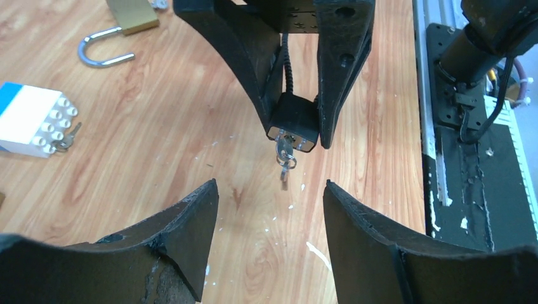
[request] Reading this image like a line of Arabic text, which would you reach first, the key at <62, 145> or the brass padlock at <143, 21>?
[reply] the brass padlock
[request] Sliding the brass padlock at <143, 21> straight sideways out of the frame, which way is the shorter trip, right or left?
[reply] left
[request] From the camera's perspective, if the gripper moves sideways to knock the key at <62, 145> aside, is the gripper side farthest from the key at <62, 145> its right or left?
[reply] right
